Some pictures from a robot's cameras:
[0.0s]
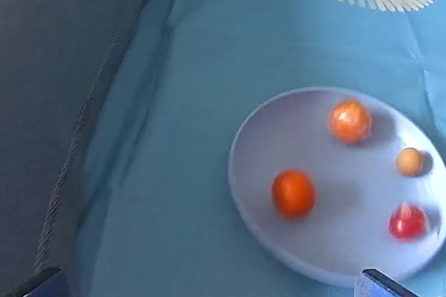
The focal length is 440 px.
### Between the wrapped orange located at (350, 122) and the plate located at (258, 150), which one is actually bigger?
plate

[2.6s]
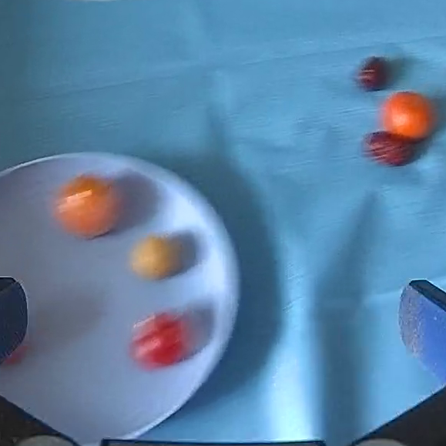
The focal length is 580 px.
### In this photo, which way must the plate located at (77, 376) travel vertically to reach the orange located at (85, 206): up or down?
up

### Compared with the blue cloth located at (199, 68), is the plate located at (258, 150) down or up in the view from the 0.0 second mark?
down

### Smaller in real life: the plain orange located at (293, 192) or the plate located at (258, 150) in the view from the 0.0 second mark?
plain orange

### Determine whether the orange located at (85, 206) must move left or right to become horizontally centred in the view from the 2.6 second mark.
right

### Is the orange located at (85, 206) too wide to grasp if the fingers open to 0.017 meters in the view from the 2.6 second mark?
yes

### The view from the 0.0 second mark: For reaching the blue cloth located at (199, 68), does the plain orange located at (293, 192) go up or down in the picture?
up

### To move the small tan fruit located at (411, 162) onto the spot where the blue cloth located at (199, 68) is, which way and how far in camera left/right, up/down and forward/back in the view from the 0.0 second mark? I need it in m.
left by 0.184, up by 0.093, forward by 0.074

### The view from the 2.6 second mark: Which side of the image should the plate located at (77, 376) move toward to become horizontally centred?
right

